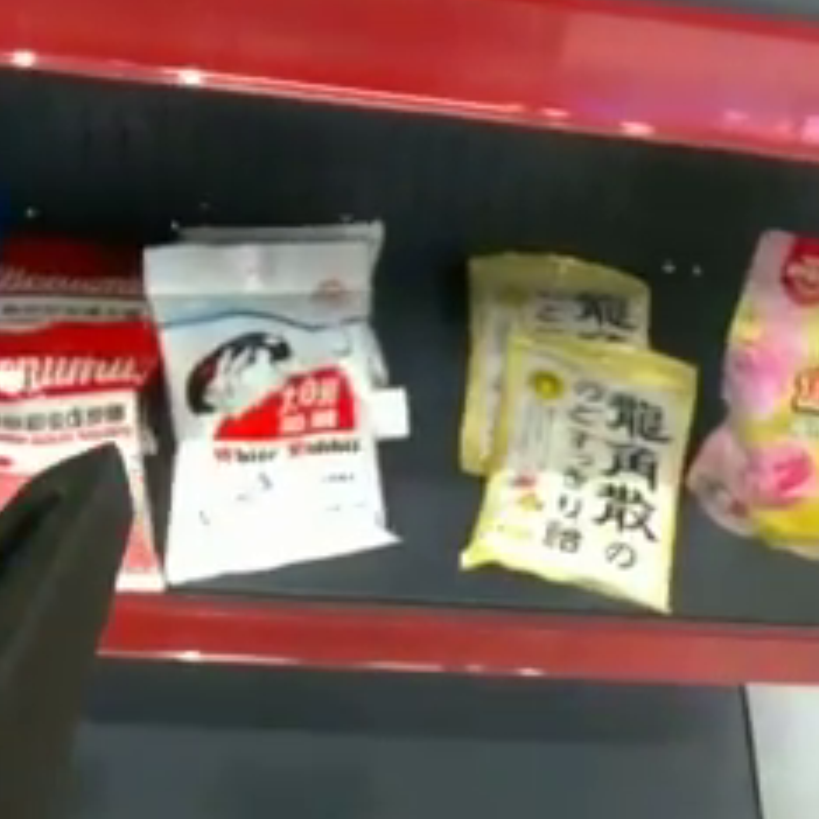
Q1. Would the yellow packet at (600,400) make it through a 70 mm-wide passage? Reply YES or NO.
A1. NO

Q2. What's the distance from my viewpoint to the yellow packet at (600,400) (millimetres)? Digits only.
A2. 779

